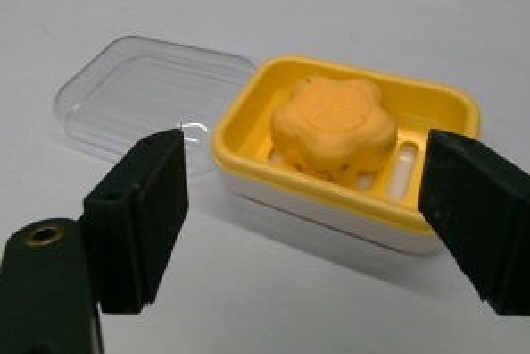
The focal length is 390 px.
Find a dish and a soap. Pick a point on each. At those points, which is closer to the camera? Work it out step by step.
Dish: pixel (445, 102), depth ≈ 21.5 cm
Soap: pixel (331, 118), depth ≈ 19.4 cm
Compare the depths: 19.4 < 21.5
Closer: soap
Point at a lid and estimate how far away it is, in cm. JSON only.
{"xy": [141, 95], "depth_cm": 29.1}
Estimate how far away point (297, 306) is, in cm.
18.0
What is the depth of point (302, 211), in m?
0.197
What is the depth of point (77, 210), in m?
0.228
